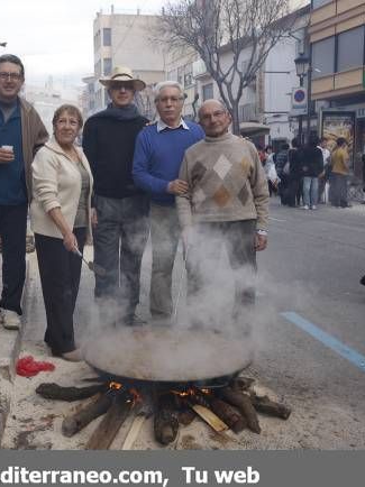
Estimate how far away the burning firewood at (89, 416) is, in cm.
319.9
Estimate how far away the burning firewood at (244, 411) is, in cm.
321.7
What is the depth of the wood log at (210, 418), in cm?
316.5
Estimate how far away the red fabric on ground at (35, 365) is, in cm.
401.6
